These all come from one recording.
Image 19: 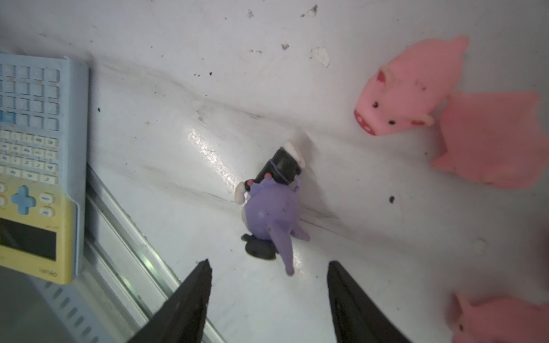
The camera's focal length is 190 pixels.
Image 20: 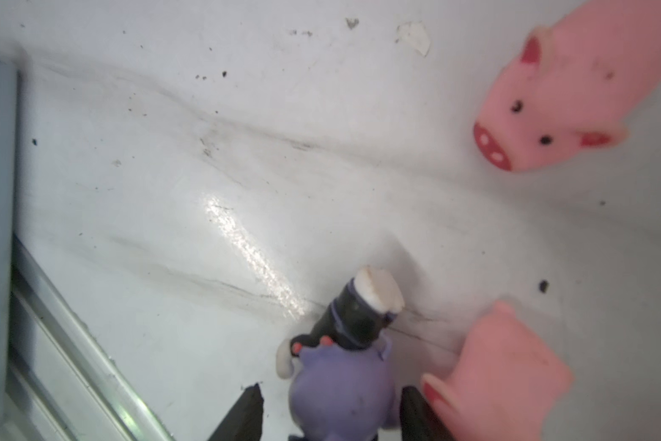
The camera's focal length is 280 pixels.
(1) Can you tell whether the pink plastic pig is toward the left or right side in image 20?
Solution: right
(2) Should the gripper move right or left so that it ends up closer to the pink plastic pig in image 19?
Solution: right
